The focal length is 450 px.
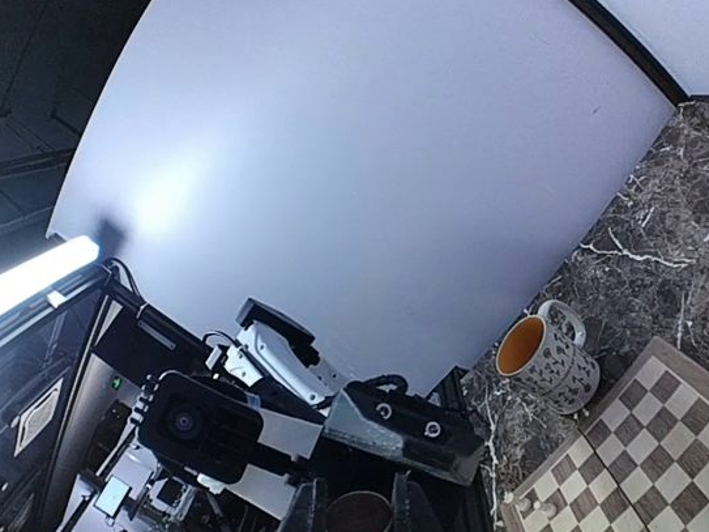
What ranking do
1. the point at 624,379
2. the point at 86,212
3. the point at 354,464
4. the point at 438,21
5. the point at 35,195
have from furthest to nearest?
the point at 35,195, the point at 86,212, the point at 438,21, the point at 624,379, the point at 354,464

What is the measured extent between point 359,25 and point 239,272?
1.693 ft

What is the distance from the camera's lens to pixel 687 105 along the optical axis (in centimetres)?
61.9

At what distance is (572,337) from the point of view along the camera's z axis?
608 millimetres

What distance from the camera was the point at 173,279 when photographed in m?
0.875

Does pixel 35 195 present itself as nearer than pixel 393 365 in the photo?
No

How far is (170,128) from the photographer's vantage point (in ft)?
2.556

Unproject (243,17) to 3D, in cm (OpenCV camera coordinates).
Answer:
(-20.1, -44.9, 71.0)

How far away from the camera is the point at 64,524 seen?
2.612 metres

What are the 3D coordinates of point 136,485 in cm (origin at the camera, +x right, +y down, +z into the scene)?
(-176.8, 176.3, 302.6)

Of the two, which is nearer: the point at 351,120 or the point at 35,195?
the point at 351,120

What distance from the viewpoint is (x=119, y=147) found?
2.607ft

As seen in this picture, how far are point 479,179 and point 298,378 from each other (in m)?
0.538

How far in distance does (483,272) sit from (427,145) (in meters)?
0.262

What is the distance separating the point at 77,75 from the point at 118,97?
2828 millimetres

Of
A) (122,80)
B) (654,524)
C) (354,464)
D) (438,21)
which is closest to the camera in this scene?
(354,464)

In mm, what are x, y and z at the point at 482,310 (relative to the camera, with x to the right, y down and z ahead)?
(252, 87, 856)

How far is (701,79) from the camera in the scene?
57.3cm

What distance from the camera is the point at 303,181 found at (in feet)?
2.625

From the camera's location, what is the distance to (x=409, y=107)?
0.750 metres

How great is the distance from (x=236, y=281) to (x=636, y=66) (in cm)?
90.0

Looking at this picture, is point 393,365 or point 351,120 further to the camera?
point 393,365

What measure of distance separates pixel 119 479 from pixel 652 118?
3873 mm
